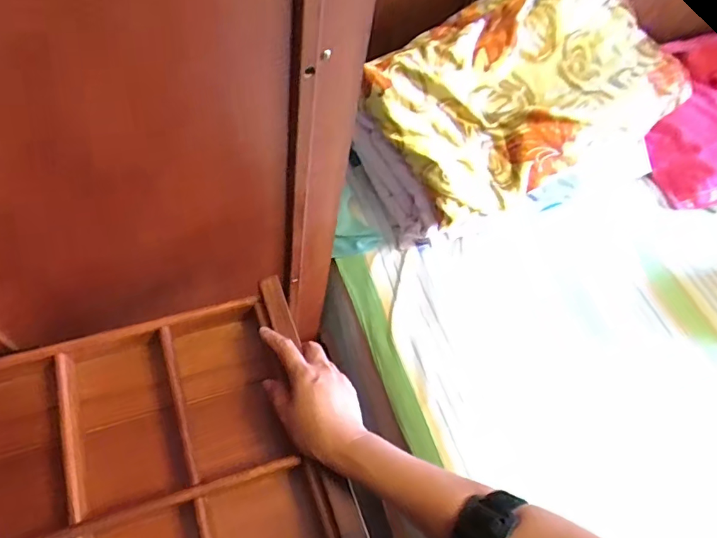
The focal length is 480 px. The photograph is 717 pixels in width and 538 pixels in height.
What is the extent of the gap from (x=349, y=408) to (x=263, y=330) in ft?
0.419

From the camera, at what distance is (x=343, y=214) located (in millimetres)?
996

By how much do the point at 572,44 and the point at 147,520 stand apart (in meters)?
0.995

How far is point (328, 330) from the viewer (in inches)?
43.43

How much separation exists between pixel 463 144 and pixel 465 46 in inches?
6.44

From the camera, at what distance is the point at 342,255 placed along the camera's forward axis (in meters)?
0.965

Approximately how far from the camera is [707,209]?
3.774 ft

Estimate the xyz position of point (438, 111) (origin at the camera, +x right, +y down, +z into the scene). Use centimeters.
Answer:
(13.0, -26.2, 86.2)

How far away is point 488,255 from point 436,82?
0.418m

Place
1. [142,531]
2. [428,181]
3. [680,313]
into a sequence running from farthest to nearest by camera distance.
[680,313] > [428,181] > [142,531]

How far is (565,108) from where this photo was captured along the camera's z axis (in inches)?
35.31

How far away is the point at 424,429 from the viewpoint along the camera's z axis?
83.3cm

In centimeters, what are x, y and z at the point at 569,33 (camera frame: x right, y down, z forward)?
(35.7, -40.2, 92.1)

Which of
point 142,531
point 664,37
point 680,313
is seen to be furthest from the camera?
point 664,37

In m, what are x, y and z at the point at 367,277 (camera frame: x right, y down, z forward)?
(0.014, 0.020, 0.938)

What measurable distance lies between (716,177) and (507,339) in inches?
21.16

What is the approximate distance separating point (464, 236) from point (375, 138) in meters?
0.291

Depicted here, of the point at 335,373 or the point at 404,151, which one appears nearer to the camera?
the point at 335,373

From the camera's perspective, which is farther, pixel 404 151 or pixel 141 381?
pixel 404 151

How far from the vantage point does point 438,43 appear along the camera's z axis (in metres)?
0.876

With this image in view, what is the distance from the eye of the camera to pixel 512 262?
1100 mm

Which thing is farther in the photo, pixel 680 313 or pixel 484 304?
pixel 484 304

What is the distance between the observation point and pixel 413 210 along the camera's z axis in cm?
88.5
